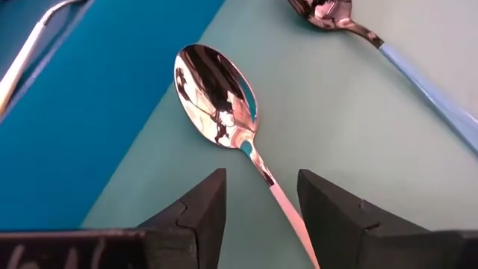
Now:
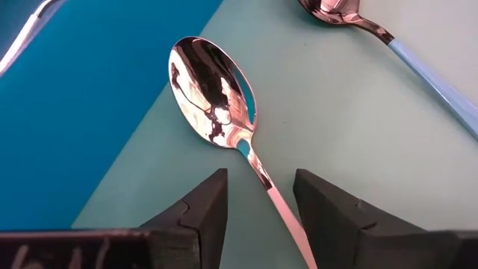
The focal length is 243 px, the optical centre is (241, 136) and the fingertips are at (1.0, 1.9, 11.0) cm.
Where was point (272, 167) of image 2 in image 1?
[274, 165]
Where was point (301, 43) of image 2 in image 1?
[297, 47]
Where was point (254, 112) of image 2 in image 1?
[255, 114]
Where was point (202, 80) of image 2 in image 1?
[206, 85]
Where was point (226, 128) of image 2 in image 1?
[230, 130]
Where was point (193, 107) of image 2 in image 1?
[199, 111]
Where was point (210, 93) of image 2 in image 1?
[215, 97]
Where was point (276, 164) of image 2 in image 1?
[277, 163]
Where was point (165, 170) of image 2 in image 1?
[172, 169]
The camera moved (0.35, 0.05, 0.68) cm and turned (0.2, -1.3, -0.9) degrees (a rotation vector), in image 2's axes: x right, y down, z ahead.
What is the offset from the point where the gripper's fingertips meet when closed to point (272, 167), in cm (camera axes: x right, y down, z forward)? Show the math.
Match in image 1: (274, 165)
Lens distortion: small
With the camera's turn undone = (274, 165) rotated by (-0.2, 1.3, 0.9) degrees = (279, 167)
Shift in x = 279 - 272 = 7 px, too small to triangulate
Estimated depth ≈ 11.0 cm
Right of the camera = (x - centre x) * depth / focal length = (272 - 241) * 11.0 / 243 = 1.4 cm
Down from the camera = (y - centre y) * depth / focal length = (167 - 136) * 11.0 / 243 = 1.4 cm
From the fingertips = (right, down, depth) - fingertips = (1.4, 1.4, 11.0) - (1.0, 1.9, 11.0) = (0.4, -0.5, 0.0) cm
Would the fingertips close on that exact spot? yes
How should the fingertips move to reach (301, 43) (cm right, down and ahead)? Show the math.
Match in image 1: (297, 47)
Lens distortion: small
With the camera's turn undone = (297, 47) rotated by (-0.2, 1.3, 0.9) degrees = (304, 48)
Shift in y = 48 - 43 = 5 px, too small to triangulate
Estimated depth ≈ 12.4 cm
Right of the camera = (x - centre x) * depth / focal length = (301 - 241) * 12.4 / 243 = 3.1 cm
Down from the camera = (y - centre y) * depth / focal length = (43 - 136) * 12.4 / 243 = -4.7 cm
From the fingertips = (right, down, depth) - fingertips = (3.1, -4.7, 12.4) - (1.0, 1.9, 11.0) = (2.1, -6.6, 1.4) cm
Would the fingertips close on that exact spot? no
